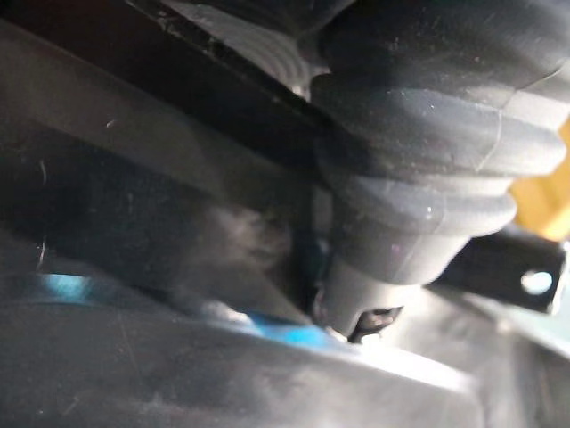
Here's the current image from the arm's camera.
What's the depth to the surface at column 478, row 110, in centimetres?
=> 5.5 cm
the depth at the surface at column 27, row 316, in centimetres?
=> 8.6 cm
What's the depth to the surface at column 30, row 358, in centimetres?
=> 8.5 cm
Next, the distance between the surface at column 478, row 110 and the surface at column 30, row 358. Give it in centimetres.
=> 14.2 cm
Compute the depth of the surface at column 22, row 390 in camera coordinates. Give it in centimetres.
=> 8.4 cm
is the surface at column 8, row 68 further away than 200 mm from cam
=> No
